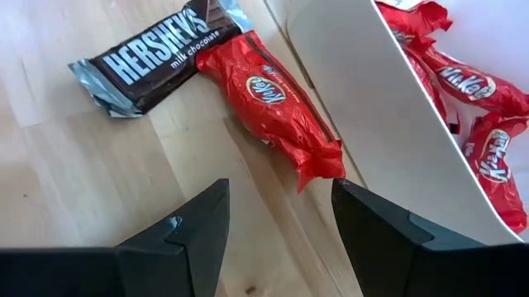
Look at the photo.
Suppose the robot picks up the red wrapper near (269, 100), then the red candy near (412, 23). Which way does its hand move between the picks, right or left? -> right
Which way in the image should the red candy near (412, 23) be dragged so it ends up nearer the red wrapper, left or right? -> left
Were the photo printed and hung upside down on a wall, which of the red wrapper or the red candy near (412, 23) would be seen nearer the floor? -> the red candy
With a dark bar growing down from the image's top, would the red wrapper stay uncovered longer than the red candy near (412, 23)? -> yes
